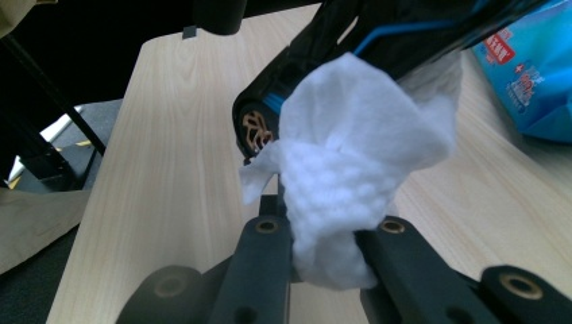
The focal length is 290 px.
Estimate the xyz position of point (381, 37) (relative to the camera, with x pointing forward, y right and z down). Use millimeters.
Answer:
(60, 20, -25)

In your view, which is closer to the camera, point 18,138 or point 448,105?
point 448,105

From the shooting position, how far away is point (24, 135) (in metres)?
1.13

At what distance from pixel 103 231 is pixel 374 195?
189mm

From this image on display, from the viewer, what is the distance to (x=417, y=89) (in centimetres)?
6.8

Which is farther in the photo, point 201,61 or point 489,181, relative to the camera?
point 201,61

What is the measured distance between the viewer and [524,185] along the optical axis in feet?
0.57

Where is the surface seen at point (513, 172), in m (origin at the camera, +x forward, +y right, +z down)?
(0.183, 0.143, 0.007)

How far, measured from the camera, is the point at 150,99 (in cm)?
31.2

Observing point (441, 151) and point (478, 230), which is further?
point (478, 230)

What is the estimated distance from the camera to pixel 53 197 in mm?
311

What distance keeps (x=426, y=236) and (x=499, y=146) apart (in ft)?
0.31

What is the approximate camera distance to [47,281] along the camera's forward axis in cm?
21.6

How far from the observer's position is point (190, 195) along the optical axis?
20.4 cm

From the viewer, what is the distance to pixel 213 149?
0.24 m

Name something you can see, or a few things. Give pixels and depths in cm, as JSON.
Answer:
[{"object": "bunched white wipe", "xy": [351, 182], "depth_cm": 7.0}]

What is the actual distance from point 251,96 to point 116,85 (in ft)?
4.32

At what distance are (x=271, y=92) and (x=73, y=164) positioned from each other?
1.58 meters
